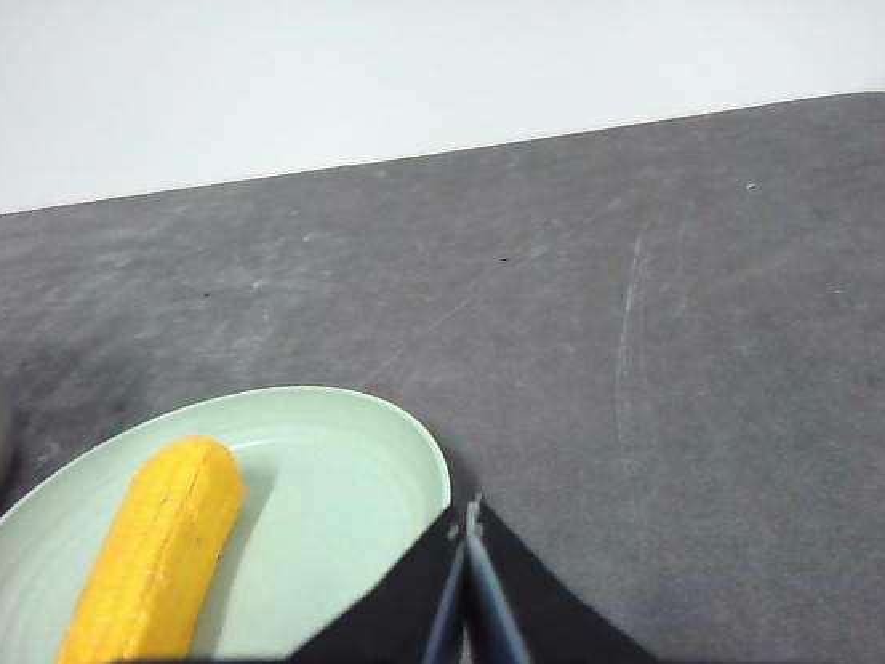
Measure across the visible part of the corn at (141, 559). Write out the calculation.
True size: about 4.0 cm
Endpoints: (103, 545), (207, 586)
Size in the image = sqrt((207 - 103)^2 + (586 - 545)^2) = 112 px
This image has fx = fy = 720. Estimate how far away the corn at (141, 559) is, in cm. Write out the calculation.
Depth = focal length * true size / size in the image = 720 * 4.0 / 112 = 25.7 cm
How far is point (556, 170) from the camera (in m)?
0.653
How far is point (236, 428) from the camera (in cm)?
36.1
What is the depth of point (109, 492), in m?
0.339
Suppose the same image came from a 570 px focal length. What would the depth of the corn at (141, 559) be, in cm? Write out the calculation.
Depth = focal length * true size / size in the image = 570 * 4.0 / 112 = 20.4 cm
